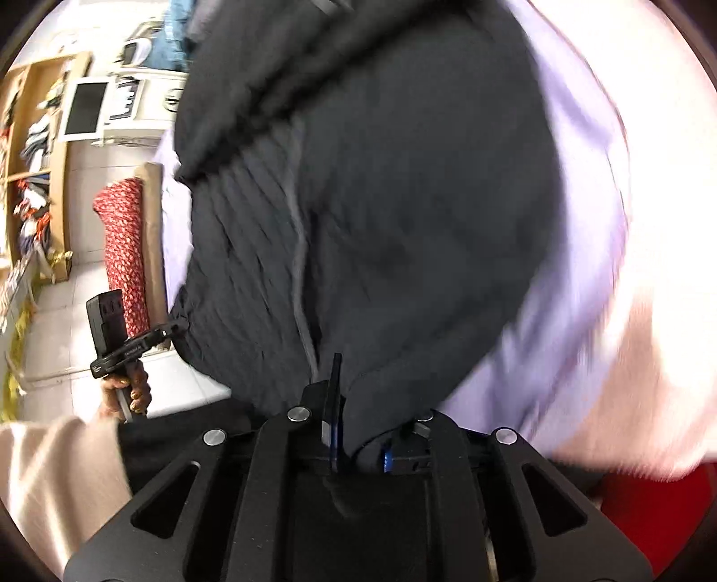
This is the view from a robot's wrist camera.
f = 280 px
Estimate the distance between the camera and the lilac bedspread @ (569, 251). 4.1 inches
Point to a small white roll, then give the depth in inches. I can't find the small white roll in this picture.
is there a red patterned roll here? Yes
